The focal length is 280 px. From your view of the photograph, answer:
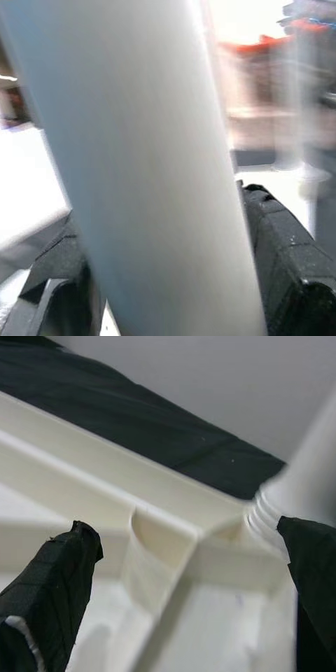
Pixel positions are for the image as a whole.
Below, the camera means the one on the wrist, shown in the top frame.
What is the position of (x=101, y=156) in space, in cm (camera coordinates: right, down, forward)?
(-1.2, -0.2, 5.2)

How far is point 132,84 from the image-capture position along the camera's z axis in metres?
0.048

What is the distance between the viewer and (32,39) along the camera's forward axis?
4.7cm

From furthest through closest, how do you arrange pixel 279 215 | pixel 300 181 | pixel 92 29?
pixel 300 181 > pixel 279 215 > pixel 92 29

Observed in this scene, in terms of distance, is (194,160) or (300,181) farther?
(300,181)

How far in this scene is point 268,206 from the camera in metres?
0.079

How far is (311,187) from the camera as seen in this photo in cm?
48.0

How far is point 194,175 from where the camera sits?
0.176 ft

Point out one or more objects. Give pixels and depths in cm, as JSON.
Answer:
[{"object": "leg", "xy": [140, 174], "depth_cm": 5.2}]

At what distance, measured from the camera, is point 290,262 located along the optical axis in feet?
0.209

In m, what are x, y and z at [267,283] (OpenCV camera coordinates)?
(0.024, 0.028, 0.071)

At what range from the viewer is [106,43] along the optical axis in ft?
0.150

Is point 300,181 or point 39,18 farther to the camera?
point 300,181

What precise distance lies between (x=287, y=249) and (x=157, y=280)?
3.1 centimetres

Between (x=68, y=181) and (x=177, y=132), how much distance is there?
0.080 feet

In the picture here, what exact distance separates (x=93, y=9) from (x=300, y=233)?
65mm

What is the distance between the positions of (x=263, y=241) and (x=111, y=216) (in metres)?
0.041

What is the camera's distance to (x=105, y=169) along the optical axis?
0.172ft
